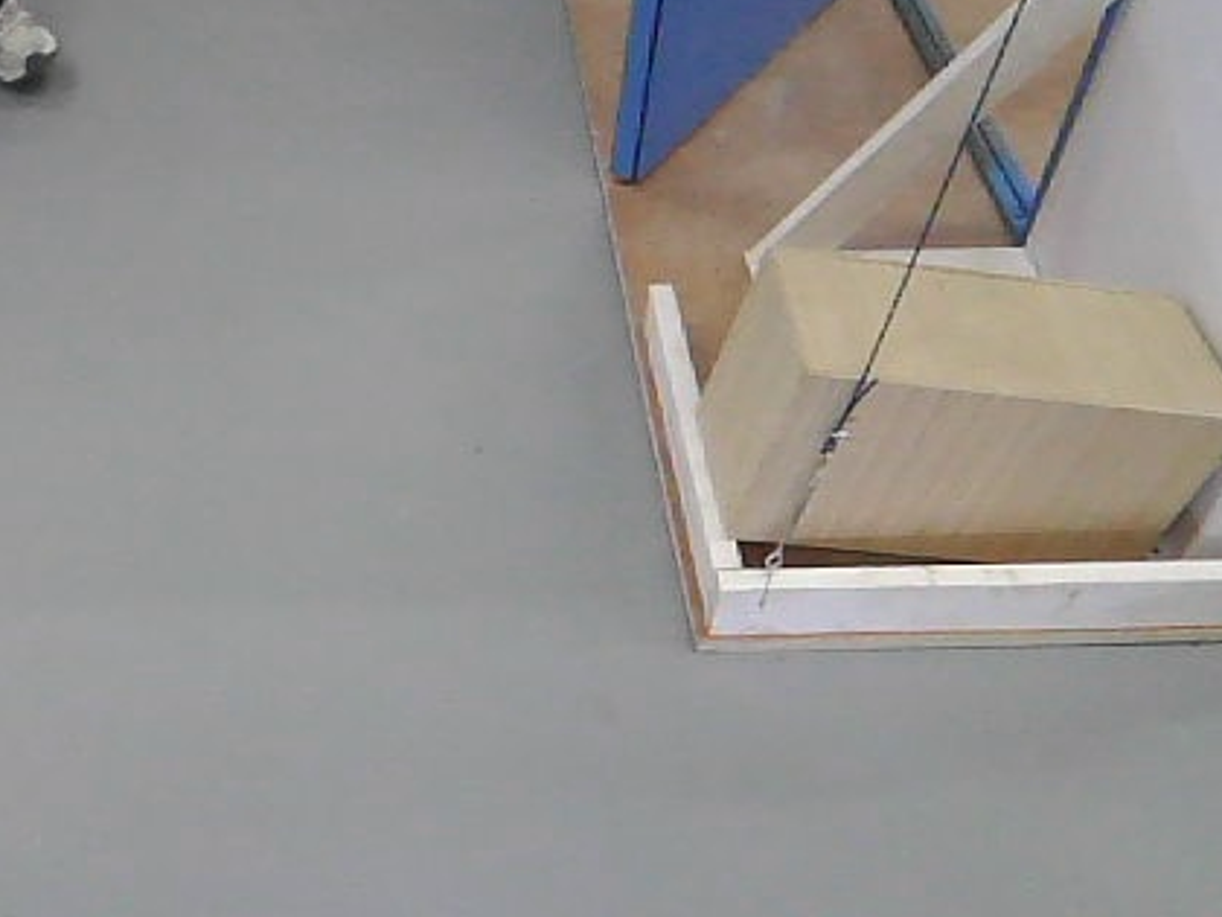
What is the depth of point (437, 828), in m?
1.49
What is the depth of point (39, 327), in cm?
199.4
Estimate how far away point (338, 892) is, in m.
1.44
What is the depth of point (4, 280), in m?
2.05
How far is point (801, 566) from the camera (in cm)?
166.6
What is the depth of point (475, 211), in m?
2.24
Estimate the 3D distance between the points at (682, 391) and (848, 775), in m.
0.54
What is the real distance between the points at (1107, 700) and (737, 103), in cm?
121.8
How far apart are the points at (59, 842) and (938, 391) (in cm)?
102.1
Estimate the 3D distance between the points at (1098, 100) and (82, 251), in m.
1.38
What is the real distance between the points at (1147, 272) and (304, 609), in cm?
107.0
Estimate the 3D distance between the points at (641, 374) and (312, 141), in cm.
77.4
